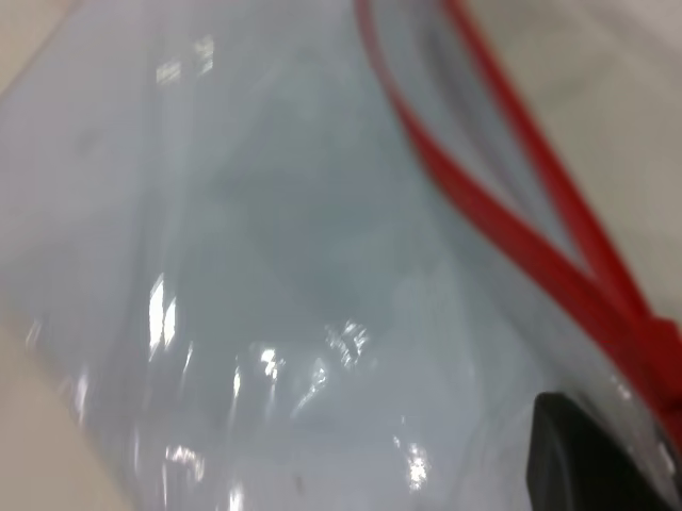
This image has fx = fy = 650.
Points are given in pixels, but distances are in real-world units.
From pixel (669,152) to pixel (81,53) it is 10.0 in.
The depth of pixel (581,109) is 9.0 in.
Between pixel (640,483) and pixel (519,489), the object deeper in the scene is pixel (519,489).
Between pixel (19,454) and pixel (669,152), the one closer to the camera is pixel (669,152).
The real-world distance between pixel (581,109) and pixel (19,454) is approximately 10.5 in.
Looking through the camera, pixel (101,19) is about 12.1 in away.
